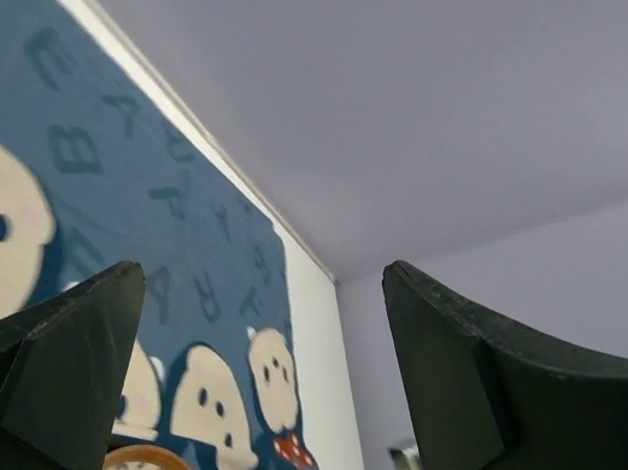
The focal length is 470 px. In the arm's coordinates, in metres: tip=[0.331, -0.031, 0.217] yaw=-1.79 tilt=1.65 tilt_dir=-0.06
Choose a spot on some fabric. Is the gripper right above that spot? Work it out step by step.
Fabric: at (41, 174)
Where the gripper would land: left of the picture
Gap right in the picture ≈ 0.008 m
Gap up in the picture ≈ 0.188 m
Picture right, in the arm's axes = (cos(yaw), sin(yaw)) = (cos(-1.79), sin(-1.79)) = (-0.217, -0.976)
Picture up, in the arm's axes = (-sin(yaw), cos(yaw)) = (0.976, -0.217)
Move = gap right * picture right + gap up * picture up = 0.008 * (-0.217, -0.976) + 0.188 * (0.976, -0.217) = (0.182, -0.049) m
Goal = tip + move = (0.331, -0.031) + (0.182, -0.049) = (0.513, -0.080) m
Distance to move = sqrt(0.182^2 + (-0.049)^2) = 0.188 m
Lined up (within 0.02 m)? 0.188 >= 0.02, so no
